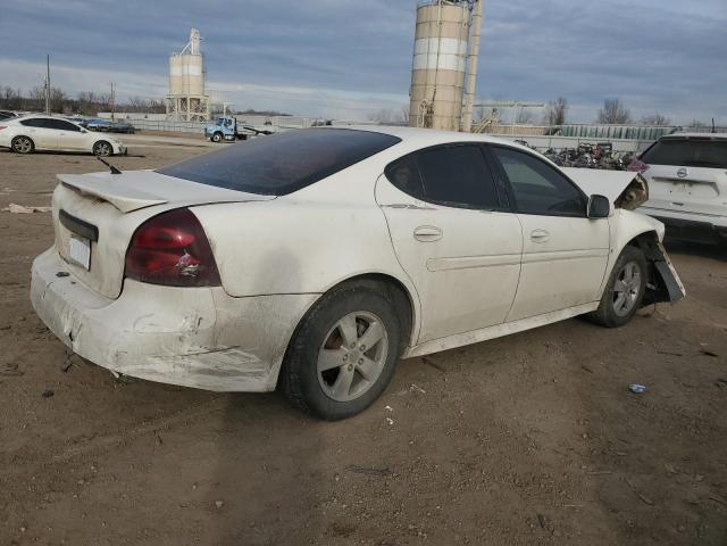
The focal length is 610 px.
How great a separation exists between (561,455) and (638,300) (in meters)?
2.70

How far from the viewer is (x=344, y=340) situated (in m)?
3.11

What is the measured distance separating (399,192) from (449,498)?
1575 millimetres

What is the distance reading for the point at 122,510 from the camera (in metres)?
2.45

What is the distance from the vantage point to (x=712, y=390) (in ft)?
13.1

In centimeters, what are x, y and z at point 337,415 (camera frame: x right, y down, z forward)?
(-13, 75, 319)

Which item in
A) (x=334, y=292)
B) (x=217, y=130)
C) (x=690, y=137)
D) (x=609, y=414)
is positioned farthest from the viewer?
(x=217, y=130)

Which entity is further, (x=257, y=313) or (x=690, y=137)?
(x=690, y=137)

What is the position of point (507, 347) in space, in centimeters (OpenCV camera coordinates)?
(108, 56, 455)

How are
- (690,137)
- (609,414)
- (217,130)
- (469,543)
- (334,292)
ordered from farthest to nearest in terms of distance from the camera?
(217,130) → (690,137) → (609,414) → (334,292) → (469,543)

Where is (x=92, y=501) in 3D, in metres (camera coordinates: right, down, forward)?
(-1.11, 0.93, 2.48)

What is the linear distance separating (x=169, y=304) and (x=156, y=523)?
0.88 m

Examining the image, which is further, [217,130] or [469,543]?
[217,130]

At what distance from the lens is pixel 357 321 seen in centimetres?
320

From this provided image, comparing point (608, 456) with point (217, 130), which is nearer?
point (608, 456)

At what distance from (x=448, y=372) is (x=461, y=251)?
94 cm

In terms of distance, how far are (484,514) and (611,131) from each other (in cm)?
4291

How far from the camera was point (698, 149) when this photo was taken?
775cm

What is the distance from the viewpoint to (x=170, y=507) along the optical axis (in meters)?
2.48

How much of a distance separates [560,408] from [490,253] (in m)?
1.02

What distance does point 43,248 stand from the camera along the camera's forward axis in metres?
6.63

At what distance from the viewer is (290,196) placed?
297cm

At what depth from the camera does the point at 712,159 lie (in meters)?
7.58
